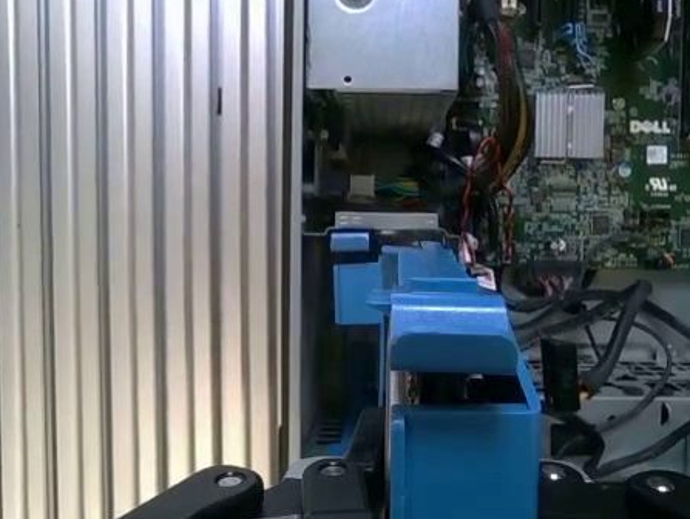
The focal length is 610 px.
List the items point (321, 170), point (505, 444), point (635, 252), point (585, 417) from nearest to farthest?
point (505, 444) → point (321, 170) → point (585, 417) → point (635, 252)

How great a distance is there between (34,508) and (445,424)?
0.428 m

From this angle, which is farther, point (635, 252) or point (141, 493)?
point (141, 493)

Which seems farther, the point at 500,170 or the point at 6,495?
the point at 6,495

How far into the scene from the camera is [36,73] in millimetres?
413

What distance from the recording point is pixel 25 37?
41.2cm

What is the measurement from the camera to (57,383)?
0.423 m

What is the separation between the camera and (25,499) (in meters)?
0.429

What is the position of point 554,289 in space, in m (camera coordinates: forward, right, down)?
(0.384, 0.134, 0.019)

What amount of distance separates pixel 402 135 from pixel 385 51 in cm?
12.1

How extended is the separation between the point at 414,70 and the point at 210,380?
266mm

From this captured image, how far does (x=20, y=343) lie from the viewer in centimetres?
42.6

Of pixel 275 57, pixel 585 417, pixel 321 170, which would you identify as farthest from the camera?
pixel 275 57

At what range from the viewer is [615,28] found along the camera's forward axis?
37.3cm

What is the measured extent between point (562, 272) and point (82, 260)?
0.317 m

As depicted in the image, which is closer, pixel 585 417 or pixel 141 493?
pixel 585 417

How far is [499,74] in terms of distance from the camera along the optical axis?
31.6 cm

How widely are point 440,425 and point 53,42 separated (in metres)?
0.416

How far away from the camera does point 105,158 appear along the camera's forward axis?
1.376 ft

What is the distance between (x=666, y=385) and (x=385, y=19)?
9.89 inches

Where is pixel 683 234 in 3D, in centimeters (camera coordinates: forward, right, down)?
(38.2, 21.9, -1.6)

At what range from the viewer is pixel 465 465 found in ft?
0.312

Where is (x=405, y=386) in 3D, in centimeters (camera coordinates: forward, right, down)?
(10.3, 1.0, 2.1)
